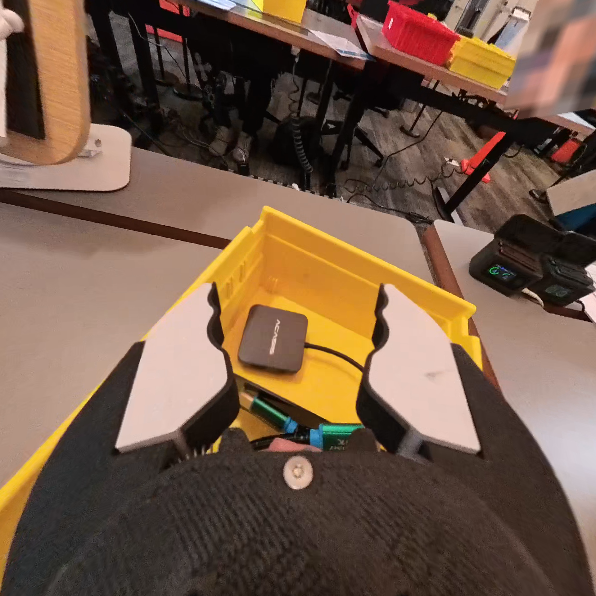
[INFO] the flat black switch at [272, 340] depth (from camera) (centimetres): 25
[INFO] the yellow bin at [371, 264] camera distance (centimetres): 23
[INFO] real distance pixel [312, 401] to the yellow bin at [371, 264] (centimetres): 14
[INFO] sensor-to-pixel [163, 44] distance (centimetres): 235
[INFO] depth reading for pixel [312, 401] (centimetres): 24
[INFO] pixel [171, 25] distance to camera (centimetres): 109
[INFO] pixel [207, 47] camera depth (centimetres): 127
